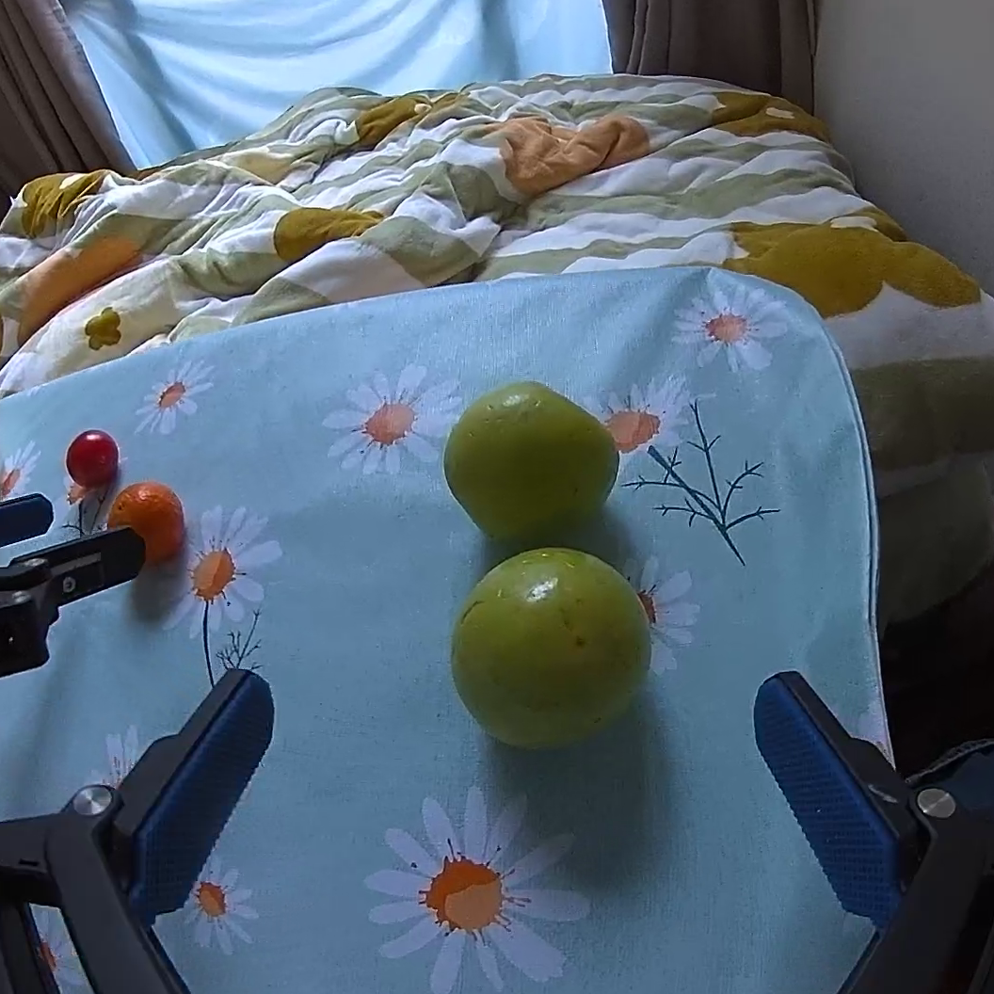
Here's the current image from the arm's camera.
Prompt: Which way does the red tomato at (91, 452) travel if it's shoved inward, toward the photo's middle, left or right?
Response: right

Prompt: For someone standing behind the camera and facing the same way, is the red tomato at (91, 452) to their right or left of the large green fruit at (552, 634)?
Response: left

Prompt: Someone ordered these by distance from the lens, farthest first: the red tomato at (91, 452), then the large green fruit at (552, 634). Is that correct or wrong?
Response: correct

